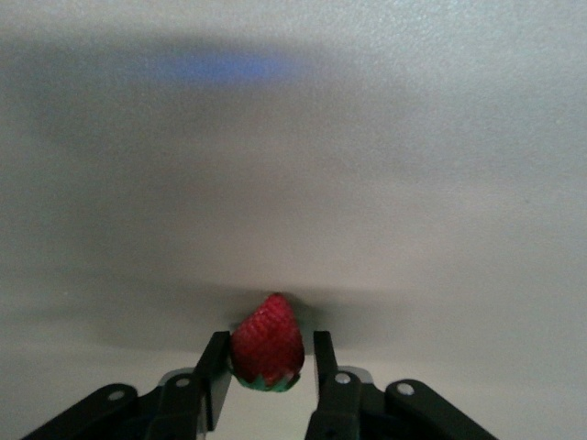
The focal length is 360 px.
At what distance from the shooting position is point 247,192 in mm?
131

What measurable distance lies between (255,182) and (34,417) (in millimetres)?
185

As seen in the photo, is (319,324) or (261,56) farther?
(319,324)

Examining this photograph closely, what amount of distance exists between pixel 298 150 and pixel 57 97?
0.08 meters

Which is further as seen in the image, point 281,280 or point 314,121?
point 281,280

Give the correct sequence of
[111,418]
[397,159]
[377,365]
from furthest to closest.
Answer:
[377,365] > [397,159] > [111,418]

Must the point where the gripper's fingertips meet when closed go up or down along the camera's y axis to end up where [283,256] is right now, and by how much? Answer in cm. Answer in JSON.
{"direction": "up", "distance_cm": 4.6}

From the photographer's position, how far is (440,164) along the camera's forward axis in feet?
0.41

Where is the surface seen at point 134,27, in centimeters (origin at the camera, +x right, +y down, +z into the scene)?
(-4.9, -5.9, 10.6)

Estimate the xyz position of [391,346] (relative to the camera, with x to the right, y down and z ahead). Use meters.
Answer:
(0.045, 0.059, 0.167)

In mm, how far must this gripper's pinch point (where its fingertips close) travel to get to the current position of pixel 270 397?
39

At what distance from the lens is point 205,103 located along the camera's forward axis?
11.7cm

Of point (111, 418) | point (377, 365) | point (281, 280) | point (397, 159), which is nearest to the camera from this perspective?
point (111, 418)

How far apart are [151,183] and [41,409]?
153 mm

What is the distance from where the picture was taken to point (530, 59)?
110 mm

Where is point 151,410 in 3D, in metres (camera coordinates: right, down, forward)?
(-0.045, 0.059, 0.110)

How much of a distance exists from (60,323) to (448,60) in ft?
0.63

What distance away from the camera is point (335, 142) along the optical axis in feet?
0.40

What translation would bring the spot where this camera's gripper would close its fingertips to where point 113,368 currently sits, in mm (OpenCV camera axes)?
(-80, 14, 12)

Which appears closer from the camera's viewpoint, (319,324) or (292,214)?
(292,214)

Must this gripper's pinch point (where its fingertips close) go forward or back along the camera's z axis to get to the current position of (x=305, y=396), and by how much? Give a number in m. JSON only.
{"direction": "forward", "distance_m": 0.020}

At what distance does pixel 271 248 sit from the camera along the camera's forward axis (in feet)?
0.47

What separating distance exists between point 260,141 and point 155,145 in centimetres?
3.7

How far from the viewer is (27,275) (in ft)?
0.49

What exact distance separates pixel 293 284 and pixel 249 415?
0.299 ft

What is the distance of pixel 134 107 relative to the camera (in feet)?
0.39

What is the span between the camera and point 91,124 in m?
0.12
